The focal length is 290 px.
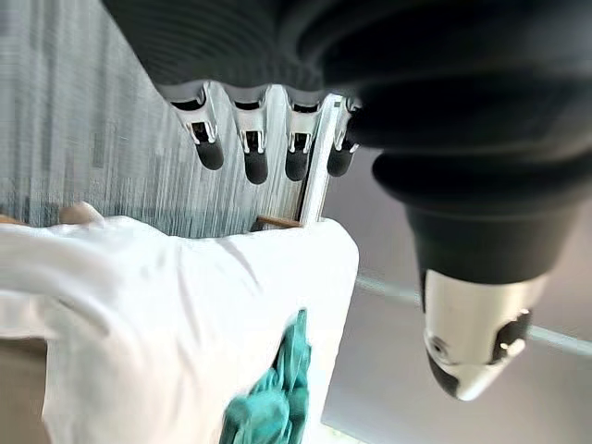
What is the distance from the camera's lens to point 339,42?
0.062m

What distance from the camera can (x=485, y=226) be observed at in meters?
0.072

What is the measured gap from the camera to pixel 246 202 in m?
1.209

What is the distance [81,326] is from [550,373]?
5.194 ft

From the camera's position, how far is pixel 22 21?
0.478m

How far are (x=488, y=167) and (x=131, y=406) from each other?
35.1 centimetres

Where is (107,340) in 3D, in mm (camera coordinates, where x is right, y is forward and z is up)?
(-178, 267, -94)

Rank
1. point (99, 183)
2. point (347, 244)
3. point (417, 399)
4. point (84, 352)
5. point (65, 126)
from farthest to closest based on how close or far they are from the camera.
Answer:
point (417, 399)
point (347, 244)
point (99, 183)
point (65, 126)
point (84, 352)

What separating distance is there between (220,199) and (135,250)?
2.420 feet

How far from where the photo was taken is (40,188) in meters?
0.569

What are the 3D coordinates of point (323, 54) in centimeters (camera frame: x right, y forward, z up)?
(0.5, 6.6, 4.2)

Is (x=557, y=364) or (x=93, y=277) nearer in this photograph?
(x=93, y=277)

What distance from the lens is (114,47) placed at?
616mm

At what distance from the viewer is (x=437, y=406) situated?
1.342m

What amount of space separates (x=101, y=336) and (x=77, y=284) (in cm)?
5.6

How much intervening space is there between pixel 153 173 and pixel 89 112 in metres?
0.200

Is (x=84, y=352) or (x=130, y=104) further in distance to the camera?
(x=130, y=104)

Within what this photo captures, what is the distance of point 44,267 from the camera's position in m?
0.282

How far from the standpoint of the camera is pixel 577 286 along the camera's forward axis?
1120 mm

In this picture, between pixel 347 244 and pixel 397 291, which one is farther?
pixel 397 291

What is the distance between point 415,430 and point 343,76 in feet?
5.597

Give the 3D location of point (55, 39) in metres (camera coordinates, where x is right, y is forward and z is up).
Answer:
(-0.452, 0.525, 0.365)

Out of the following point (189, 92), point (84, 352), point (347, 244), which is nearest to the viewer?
point (189, 92)
